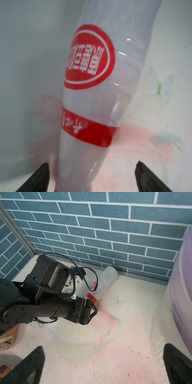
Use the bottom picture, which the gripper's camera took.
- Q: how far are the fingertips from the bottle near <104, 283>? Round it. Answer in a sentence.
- From the end effector fingertips to the bottle near <104, 283> it is 0.37 meters.
